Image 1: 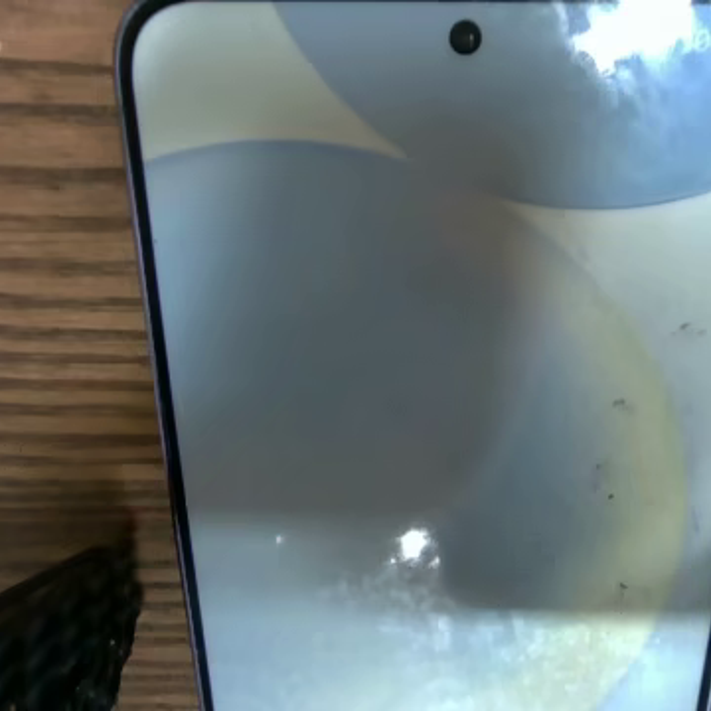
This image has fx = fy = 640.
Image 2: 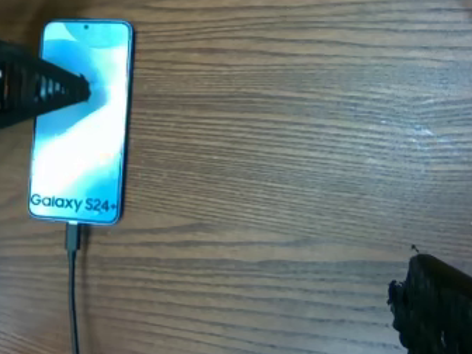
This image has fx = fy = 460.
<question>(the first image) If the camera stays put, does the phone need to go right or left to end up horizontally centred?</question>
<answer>left</answer>
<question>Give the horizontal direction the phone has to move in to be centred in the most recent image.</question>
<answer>right</answer>
